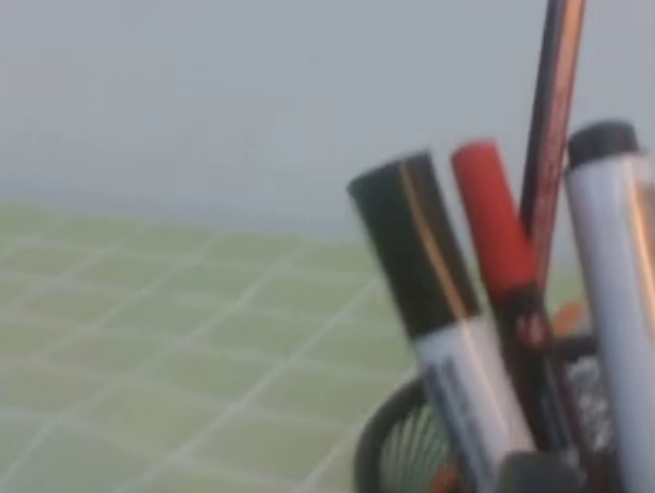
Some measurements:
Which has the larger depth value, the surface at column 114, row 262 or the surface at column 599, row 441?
surface at column 114, row 262

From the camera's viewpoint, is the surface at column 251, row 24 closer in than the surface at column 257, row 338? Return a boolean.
false

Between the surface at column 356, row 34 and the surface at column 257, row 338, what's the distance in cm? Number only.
15.7

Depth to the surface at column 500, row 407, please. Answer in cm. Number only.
21.9

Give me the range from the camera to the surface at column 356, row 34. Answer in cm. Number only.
57.9

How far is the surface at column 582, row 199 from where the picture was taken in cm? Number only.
23.5

